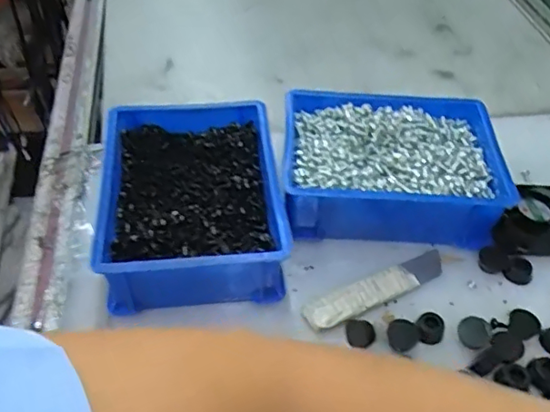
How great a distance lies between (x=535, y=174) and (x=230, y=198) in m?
0.319

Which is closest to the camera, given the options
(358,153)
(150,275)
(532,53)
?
(150,275)

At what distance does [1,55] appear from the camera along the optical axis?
1167 mm

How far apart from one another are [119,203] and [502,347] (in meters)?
0.324

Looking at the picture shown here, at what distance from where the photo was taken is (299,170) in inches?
19.44

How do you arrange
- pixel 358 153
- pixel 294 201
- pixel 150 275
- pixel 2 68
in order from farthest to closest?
pixel 2 68 > pixel 358 153 > pixel 294 201 > pixel 150 275

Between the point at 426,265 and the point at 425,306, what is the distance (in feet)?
0.139

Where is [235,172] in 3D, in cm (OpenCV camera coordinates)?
(-3.6, -3.0, 50.9)

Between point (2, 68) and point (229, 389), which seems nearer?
point (229, 389)

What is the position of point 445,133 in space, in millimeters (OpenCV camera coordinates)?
(162, -69, 532)

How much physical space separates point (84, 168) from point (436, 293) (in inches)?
14.08

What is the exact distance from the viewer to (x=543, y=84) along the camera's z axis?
2.267 ft

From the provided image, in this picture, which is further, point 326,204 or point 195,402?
point 326,204

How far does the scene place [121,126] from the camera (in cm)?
52.1

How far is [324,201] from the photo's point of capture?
462 mm

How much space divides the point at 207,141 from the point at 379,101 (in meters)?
0.175

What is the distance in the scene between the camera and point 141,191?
48.5 centimetres

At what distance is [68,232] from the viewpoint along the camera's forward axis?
0.495 meters

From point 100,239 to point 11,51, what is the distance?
3.138 feet

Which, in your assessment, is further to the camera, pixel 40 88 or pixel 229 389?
pixel 40 88

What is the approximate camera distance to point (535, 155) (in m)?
0.596

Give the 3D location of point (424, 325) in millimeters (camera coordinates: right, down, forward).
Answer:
(116, 93, 436)

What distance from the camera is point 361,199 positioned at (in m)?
0.460
